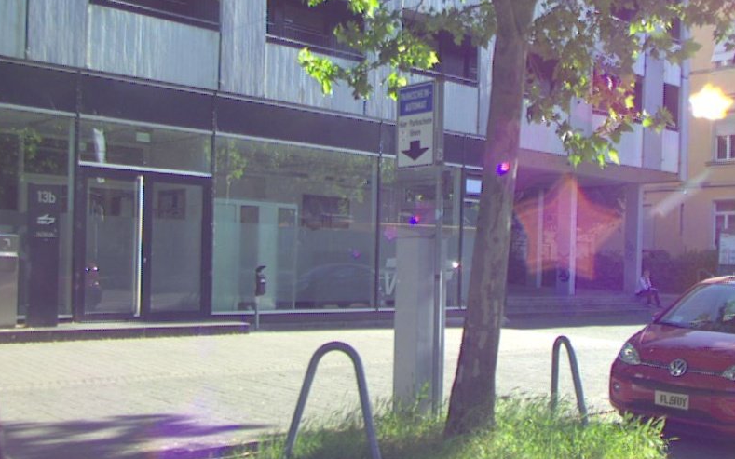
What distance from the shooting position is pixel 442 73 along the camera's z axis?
8.22 meters

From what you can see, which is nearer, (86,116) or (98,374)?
(98,374)

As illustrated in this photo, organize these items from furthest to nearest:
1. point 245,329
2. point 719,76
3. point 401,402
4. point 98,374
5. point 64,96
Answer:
point 719,76 > point 245,329 > point 64,96 > point 98,374 > point 401,402

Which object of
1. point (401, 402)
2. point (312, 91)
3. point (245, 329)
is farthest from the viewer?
point (312, 91)

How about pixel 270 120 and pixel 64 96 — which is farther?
pixel 270 120

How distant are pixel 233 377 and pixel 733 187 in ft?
122

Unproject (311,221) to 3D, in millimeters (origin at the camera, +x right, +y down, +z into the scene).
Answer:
(-1375, -177, 22253)

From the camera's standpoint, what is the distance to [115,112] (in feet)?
47.4

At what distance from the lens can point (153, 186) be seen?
584 inches

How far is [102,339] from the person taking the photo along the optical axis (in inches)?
515

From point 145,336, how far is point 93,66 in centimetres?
410

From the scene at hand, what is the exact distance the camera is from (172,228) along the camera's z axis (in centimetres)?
1530

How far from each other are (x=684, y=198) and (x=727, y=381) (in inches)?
1561

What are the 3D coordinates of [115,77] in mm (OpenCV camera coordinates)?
(-3984, -2303, 14436)

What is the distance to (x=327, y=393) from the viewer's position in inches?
377

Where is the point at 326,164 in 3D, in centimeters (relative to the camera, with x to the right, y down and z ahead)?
(-97, -142, 2103)

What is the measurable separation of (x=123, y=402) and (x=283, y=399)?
5.14ft

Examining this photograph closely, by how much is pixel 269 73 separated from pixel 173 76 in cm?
236

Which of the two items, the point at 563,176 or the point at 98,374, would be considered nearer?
the point at 98,374

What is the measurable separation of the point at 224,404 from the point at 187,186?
8083 mm

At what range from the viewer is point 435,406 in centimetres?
758

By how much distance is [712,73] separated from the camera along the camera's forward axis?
43.8 metres

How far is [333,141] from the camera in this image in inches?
694
